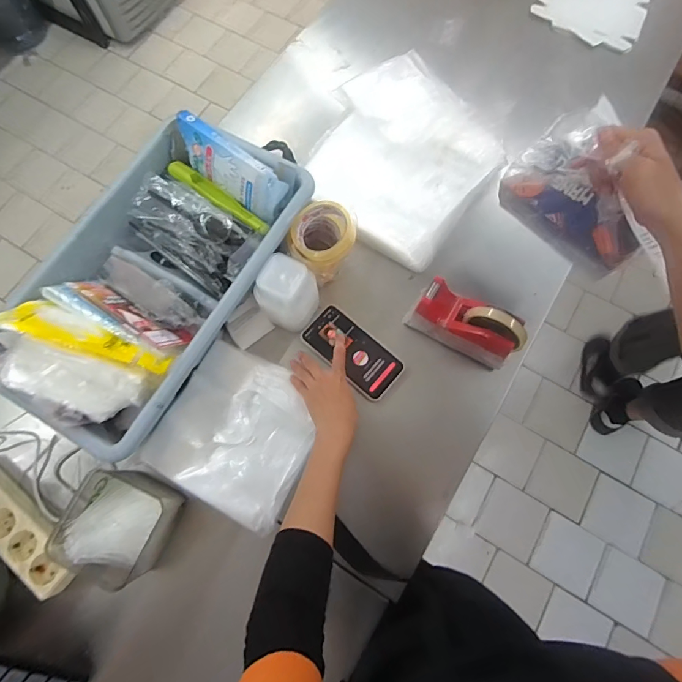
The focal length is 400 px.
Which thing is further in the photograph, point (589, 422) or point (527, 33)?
point (589, 422)

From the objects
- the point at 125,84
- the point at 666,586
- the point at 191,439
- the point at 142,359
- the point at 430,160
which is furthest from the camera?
the point at 125,84

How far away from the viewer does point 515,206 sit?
540 millimetres

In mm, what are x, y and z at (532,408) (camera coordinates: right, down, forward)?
(704, 246, 1471)

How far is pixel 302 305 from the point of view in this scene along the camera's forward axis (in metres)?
0.594

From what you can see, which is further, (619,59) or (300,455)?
(619,59)

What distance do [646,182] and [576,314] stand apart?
1344 mm

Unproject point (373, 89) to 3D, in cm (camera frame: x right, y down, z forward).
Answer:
(6.3, -48.2, 76.8)

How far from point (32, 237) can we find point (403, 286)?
170.1cm

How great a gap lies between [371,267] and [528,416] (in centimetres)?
107.8

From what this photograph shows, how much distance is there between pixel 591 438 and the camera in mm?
1436

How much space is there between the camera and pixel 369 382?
2.044 feet

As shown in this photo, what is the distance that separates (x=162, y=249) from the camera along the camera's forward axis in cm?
65.9

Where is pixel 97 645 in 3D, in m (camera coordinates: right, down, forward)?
(-0.325, 0.405, 0.533)

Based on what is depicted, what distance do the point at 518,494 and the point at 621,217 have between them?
119.5 cm

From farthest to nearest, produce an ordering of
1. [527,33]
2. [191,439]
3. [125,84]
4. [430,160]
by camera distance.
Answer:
[125,84] → [527,33] → [430,160] → [191,439]

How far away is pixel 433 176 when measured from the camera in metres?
0.715

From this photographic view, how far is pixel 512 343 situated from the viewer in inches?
22.49

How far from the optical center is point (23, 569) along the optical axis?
51.3 centimetres

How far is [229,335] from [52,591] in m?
0.397

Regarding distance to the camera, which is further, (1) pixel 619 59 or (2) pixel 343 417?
(1) pixel 619 59

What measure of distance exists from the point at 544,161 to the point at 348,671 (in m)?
0.678

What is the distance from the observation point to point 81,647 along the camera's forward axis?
0.535m
